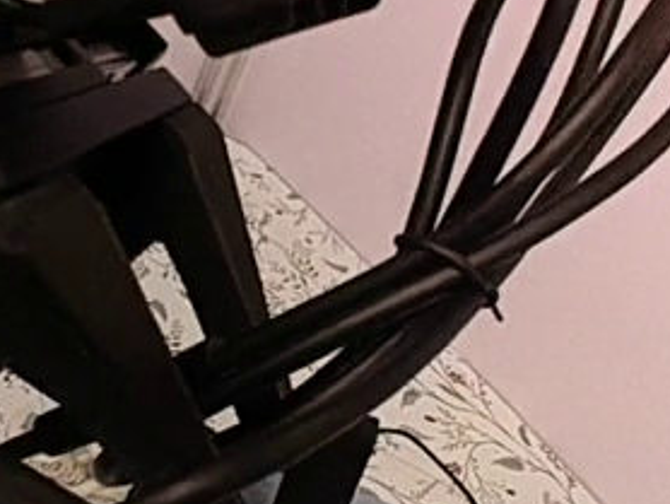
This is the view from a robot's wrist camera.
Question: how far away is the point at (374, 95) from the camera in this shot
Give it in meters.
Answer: Approx. 0.761 meters

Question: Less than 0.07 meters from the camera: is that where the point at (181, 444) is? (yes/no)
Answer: No

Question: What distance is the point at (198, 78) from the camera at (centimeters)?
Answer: Approx. 86.2 centimeters

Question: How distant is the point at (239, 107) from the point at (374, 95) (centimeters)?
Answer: Approx. 18.3 centimeters

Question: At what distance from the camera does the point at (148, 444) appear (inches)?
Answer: Approx. 4.2 inches

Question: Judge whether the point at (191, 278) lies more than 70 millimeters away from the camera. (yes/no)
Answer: Yes

